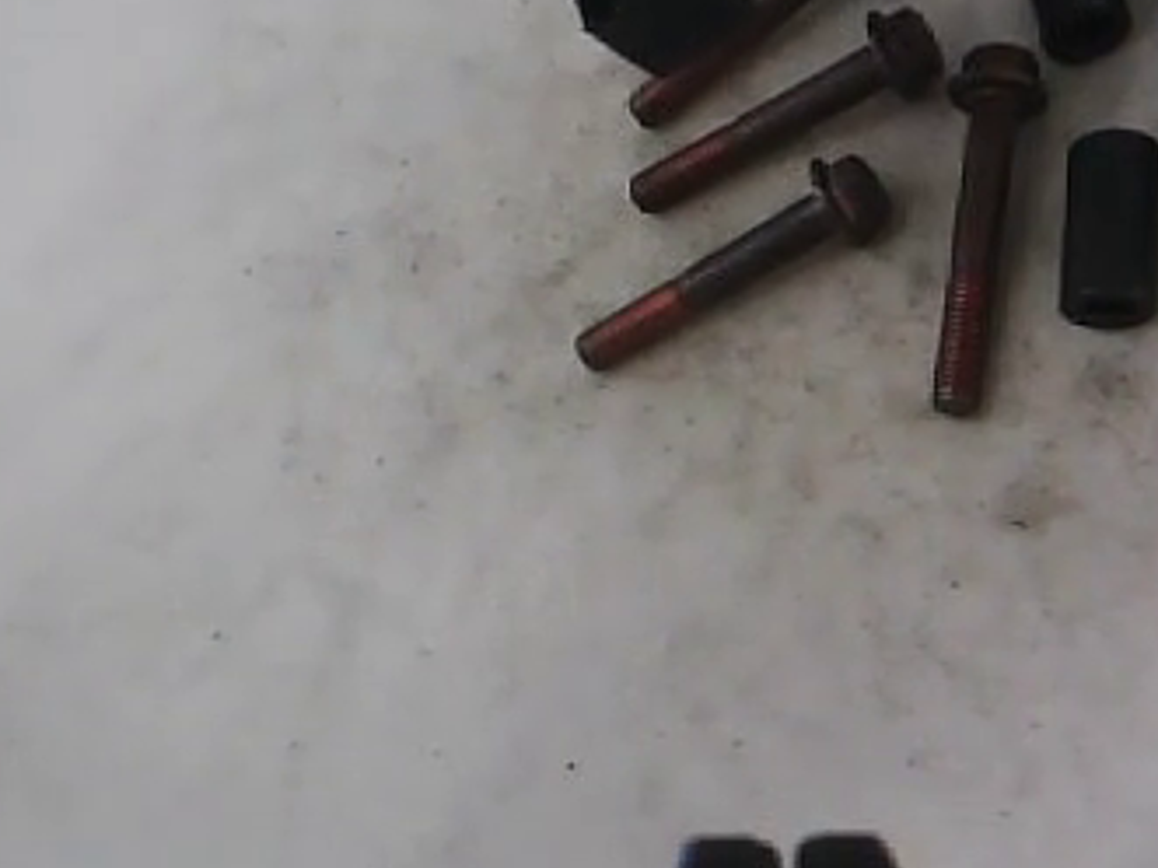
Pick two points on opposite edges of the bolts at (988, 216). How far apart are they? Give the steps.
Physical size: about 7.3 cm
Endpoints: (973, 413), (1002, 47)
Apparent size = sqrt((1002 - 973)^2 + (413 - 47)^2) = 367 px
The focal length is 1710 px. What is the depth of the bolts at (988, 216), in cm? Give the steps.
Depth = focal length * physical size / apparent size = 1710 * 7.3 / 367 = 34.0 cm
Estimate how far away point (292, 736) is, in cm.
37.5
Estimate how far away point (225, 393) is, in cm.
41.9
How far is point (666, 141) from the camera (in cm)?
38.7
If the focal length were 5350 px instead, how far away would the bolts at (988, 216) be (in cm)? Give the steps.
Depth = focal length * physical size / apparent size = 5350 * 7.3 / 367 = 106.4 cm
